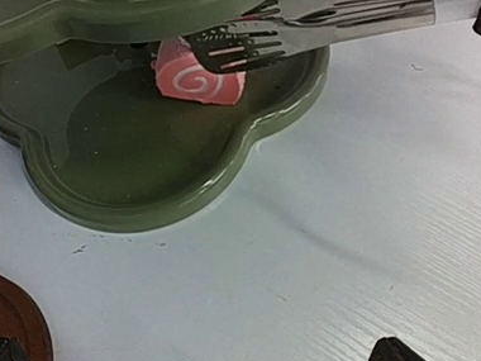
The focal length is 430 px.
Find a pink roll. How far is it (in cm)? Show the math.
Pixel: (198, 75)
Endpoints: (155, 57), (236, 102)
Apparent size = sqrt((236 - 155)^2 + (102 - 57)^2) = 93 px
Actual size ≈ 6.2 cm
Distance = focal length * actual size / apparent size = 430 * 6.2 / 93 = 28.7 cm
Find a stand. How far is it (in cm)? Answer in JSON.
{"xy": [99, 18], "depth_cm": 16.5}
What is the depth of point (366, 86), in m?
0.302
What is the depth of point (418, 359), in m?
0.078
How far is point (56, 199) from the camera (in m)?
0.269
